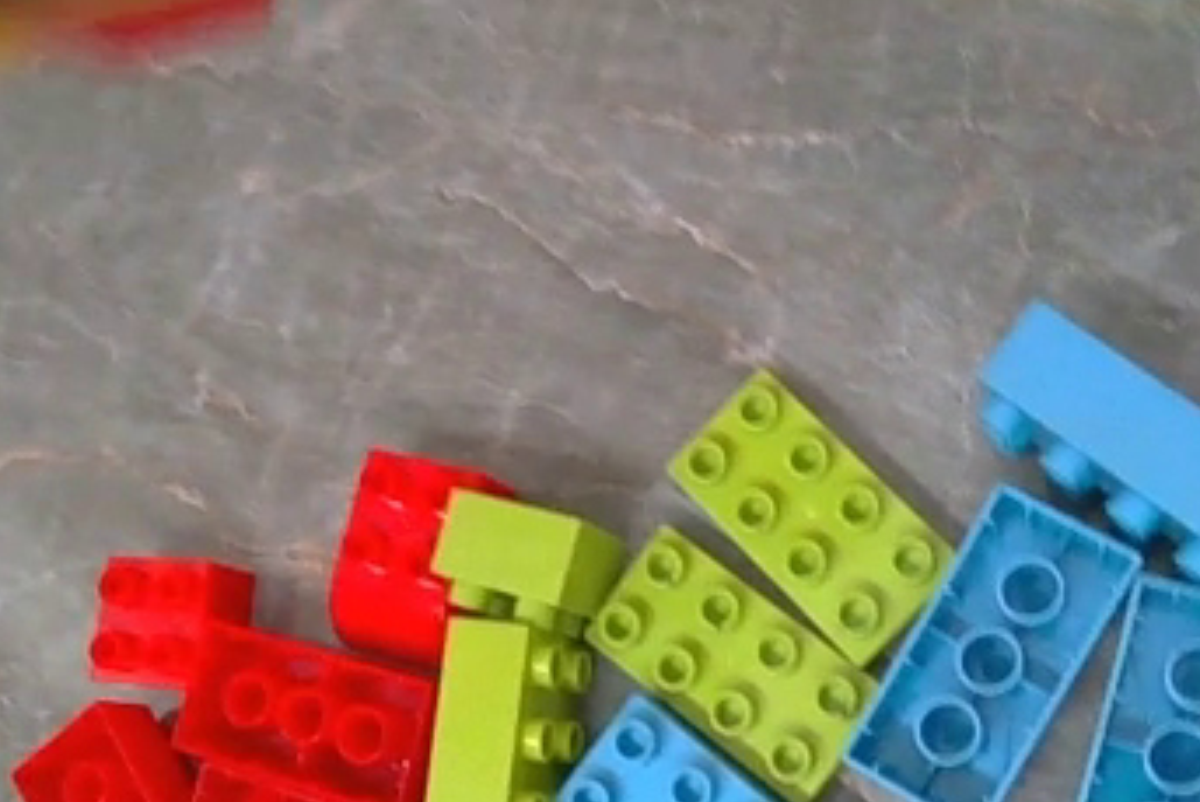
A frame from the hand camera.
If this photo were flipped top-to-bottom, would the red two-by-two brick at (x=386, y=597) appear to the left or right of the red lego at (x=106, y=786)? -> right
If I tell someone standing where the camera is to look right of the studded lime brick at (x=788, y=492) to find the red two-by-two brick at (x=386, y=597), is that correct advice? -> no
In Hebrew reading order, which of the red lego at (x=106, y=786) or the studded lime brick at (x=788, y=492) would be read last? -> the red lego
